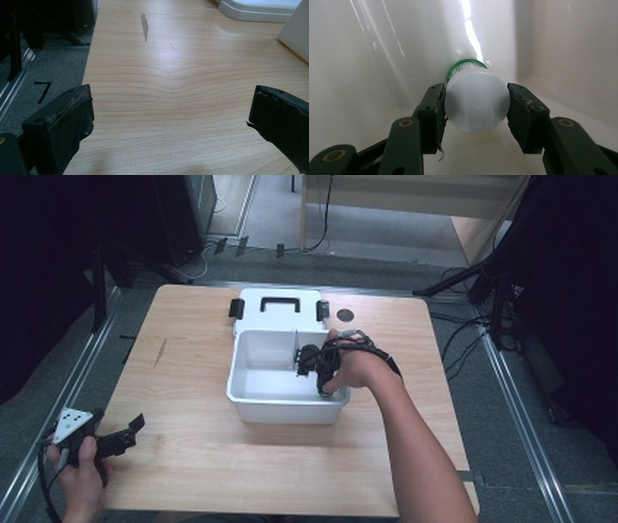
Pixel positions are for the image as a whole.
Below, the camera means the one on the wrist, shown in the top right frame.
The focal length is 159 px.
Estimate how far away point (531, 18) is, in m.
0.149
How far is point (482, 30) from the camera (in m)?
0.146
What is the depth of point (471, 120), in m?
0.090
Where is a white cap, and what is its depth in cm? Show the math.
Position in the image: (474, 109)
Edge pixels: (445, 95), (509, 95)
Size in pixels = 509 − 445 = 64 px
Physical size ≈ 3.6 cm
Depth = focal length × physical size / size in pixels = 159 × 3.6 / 64 = 8.9 cm
